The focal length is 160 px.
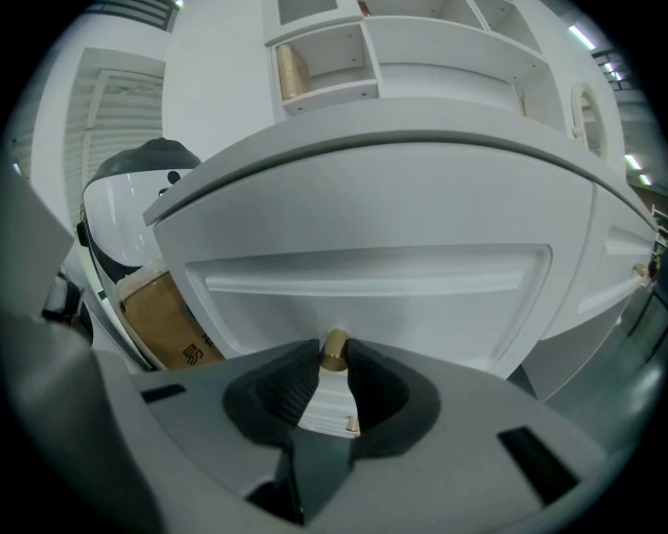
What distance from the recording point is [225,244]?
0.303ft

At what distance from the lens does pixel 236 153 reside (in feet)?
0.205

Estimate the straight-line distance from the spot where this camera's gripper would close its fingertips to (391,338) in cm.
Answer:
5.1

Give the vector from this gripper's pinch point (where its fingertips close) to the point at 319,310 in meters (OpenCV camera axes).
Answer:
(-0.003, -0.020, 0.005)

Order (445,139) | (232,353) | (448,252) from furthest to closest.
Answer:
(232,353), (448,252), (445,139)

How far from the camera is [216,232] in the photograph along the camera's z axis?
90 millimetres

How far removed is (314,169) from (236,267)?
99mm

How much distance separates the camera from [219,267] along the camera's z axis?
12.0 cm

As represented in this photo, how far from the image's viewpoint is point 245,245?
90mm

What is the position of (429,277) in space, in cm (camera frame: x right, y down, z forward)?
(6.2, 0.9, 9.3)

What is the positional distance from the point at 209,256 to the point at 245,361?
9.9 cm

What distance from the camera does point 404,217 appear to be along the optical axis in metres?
0.065

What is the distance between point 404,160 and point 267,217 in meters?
0.070

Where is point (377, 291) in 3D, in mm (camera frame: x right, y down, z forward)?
(29, 18, 101)

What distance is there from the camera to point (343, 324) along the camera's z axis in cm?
11.3

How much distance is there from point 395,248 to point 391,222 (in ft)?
0.051

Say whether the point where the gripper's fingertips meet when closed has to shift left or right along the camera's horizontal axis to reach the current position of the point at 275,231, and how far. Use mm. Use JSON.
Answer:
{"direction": "left", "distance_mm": 25}

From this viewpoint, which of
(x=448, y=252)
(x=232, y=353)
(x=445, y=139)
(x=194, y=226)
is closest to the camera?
(x=445, y=139)

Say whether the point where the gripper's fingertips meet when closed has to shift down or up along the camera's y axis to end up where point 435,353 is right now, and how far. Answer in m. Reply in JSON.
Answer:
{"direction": "down", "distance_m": 0.024}

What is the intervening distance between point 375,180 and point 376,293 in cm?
6.9

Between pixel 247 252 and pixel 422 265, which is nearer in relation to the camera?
pixel 422 265

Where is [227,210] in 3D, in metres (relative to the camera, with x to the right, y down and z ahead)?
(-0.063, -0.032, 0.081)

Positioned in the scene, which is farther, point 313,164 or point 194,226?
point 194,226

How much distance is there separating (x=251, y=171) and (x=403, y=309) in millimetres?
127

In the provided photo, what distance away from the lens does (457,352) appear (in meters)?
0.111

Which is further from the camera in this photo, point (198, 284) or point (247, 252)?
point (198, 284)

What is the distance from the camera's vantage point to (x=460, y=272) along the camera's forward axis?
0.242 ft
